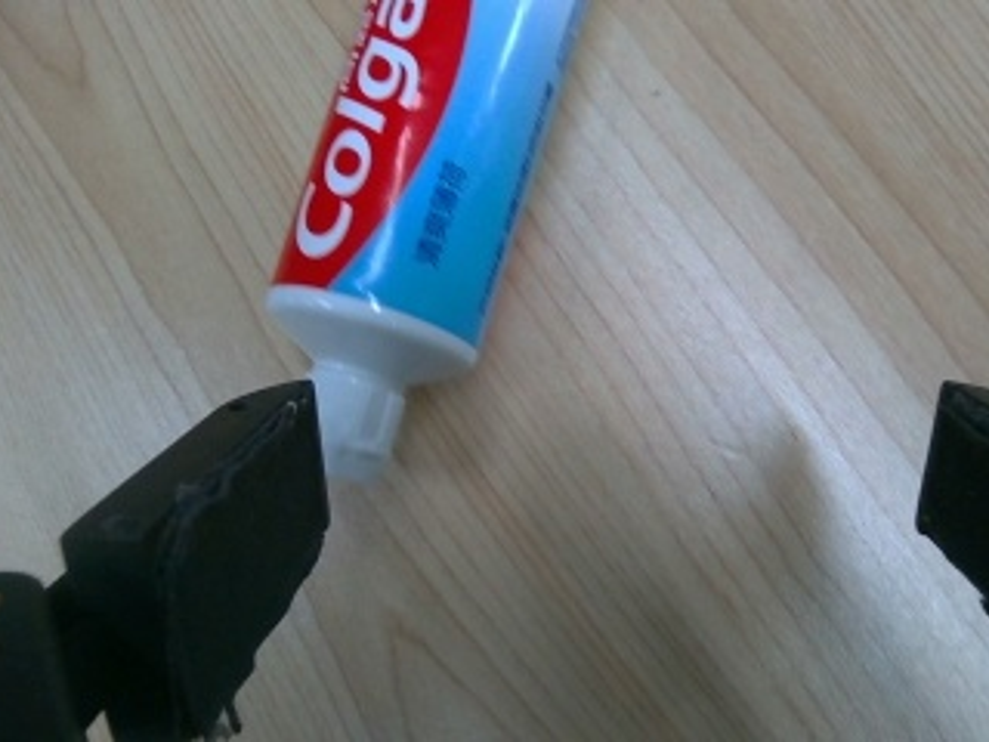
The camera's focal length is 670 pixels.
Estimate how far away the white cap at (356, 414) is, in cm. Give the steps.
Physical size ≈ 1.8 cm
Edge pixels: (356, 369), (356, 480)
Apparent size = 480 - 369 = 111 px
Depth = focal length * physical size / apparent size = 670 * 1.8 / 111 = 10.9 cm
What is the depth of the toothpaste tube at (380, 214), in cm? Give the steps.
Physical size ≈ 3.4 cm
Edge pixels: (305, 191), (502, 253)
Apparent size = sqrt((502 - 305)^2 + (253 - 191)^2) = 207 px
Depth = focal length * physical size / apparent size = 670 * 3.4 / 207 = 11.0 cm
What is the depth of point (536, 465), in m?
0.134
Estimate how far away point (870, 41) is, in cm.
14.1
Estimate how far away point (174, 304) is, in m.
0.144
